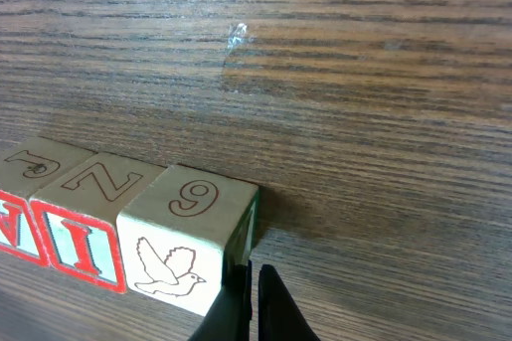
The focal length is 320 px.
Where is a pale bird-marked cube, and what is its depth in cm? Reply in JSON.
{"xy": [185, 223], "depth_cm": 8.1}
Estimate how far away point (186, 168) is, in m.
0.102
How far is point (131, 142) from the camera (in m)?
0.107
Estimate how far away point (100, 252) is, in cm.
9.0
